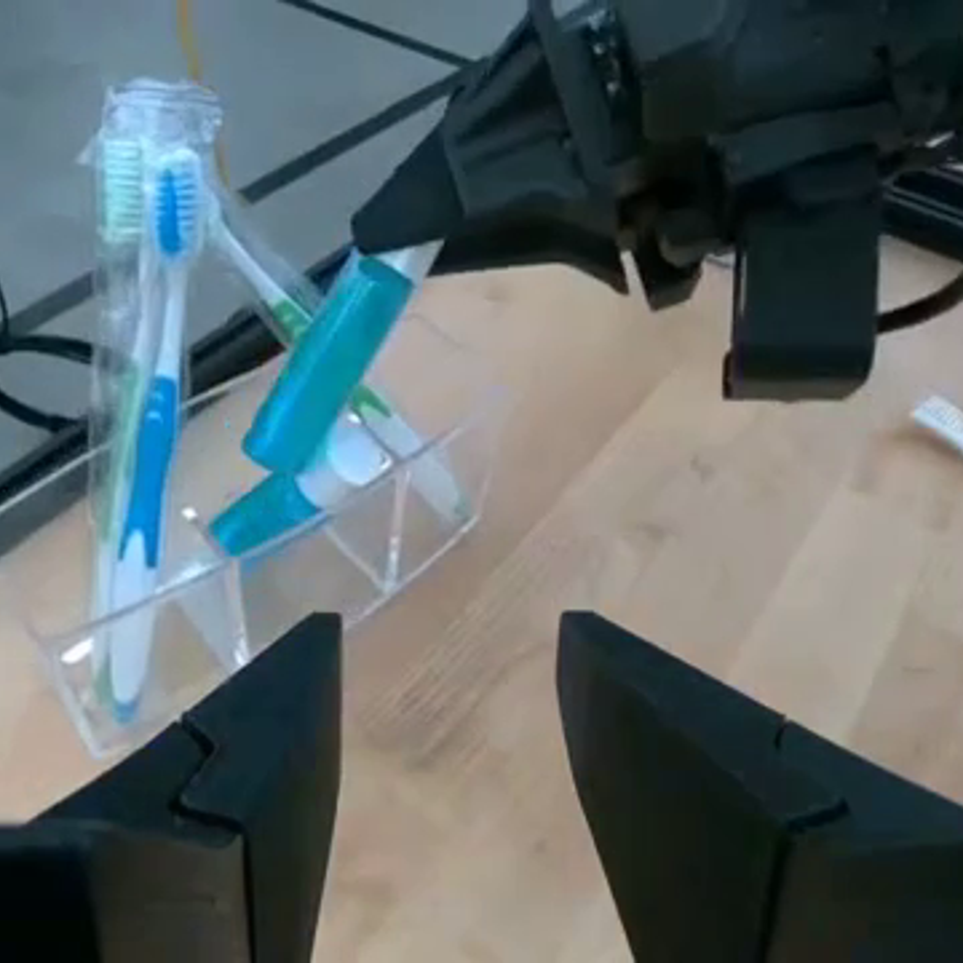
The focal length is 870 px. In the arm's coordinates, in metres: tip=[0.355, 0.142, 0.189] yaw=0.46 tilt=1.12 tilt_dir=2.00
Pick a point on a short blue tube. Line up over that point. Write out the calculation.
Short blue tube: at (279, 509)
Where the gripper would land: below the picture
Error right in the picture ≈ -0.031 m
Error up in the picture ≈ 0.125 m
Picture right, in the arm's axes = (cos(yaw), sin(yaw)) = (cos(0.46), sin(0.46)) = (0.896, 0.444)
Picture up, in the arm's axes = (-sin(yaw), cos(yaw)) = (-0.444, 0.896)
Move = error right × picture right + error up × picture up = -0.031 × (0.896, 0.444) + 0.125 × (-0.444, 0.896) = (-0.083, 0.098) m
Target = tip + move = (0.355, 0.142) + (-0.083, 0.098) = (0.272, 0.240) m
Length of the move = √((-0.083)² + 0.098²) = 0.128 m
Lined up already (within 0.02 m)? 0.128 ≥ 0.02, so no
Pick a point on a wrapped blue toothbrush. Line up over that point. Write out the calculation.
Wrapped blue toothbrush: at (145, 402)
Where the gripper would land: below the picture
Error right in the picture ≈ -0.068 m
Error up in the picture ≈ 0.123 m
Picture right, in the arm's axes = (cos(yaw), sin(yaw)) = (cos(0.46), sin(0.46)) = (0.896, 0.444)
Picture up, in the arm's axes = (-sin(yaw), cos(yaw)) = (-0.444, 0.896)
Move = error right × picture right + error up × picture up = -0.068 × (0.896, 0.444) + 0.123 × (-0.444, 0.896) = (-0.116, 0.080) m
Target = tip + move = (0.355, 0.142) + (-0.116, 0.080) = (0.239, 0.222) m
Length of the move = √((-0.116)² + 0.080²) = 0.141 m
Lined up already (within 0.02 m)? 0.141 ≥ 0.02, so no
